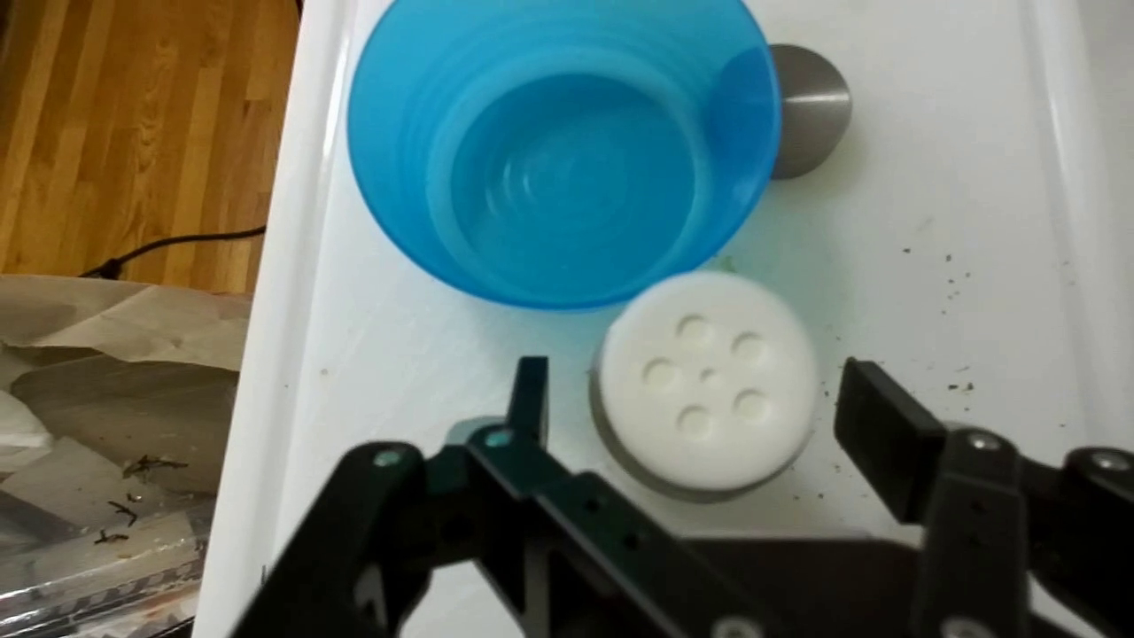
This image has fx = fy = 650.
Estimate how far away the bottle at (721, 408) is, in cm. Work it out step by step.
True size ≈ 3.9 cm
Opposite edges: (659, 283), (759, 482)
Size in pixels = sqrt((759 - 659)^2 + (482 - 283)^2) = 223 px
Distance from the camera = focal length * true size / size in pixels = 650 * 3.9 / 223 = 11.4 cm
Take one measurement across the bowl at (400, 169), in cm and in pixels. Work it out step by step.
True size ≈ 11.3 cm
Opposite edges: (349, 155), (775, 155)
Size in pixels = 775 - 349 = 426 px
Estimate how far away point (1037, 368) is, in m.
0.200
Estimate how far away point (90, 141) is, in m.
1.421
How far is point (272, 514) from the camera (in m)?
0.202
